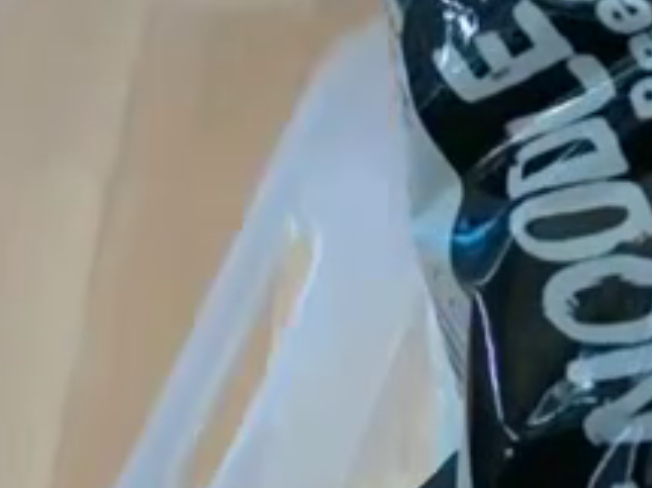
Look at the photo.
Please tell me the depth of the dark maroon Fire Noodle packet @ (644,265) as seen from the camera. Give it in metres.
The camera is 0.064 metres from the dark maroon Fire Noodle packet @ (644,265).
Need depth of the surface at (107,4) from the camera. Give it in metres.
Close to 0.299 metres.
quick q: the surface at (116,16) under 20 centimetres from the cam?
no
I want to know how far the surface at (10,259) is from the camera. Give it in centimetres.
Roughly 27.3 centimetres.
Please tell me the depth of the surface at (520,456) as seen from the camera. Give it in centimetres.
Roughly 6.3 centimetres from the viewpoint.
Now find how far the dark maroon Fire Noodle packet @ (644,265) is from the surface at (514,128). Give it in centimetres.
Somewhere around 1.5 centimetres.
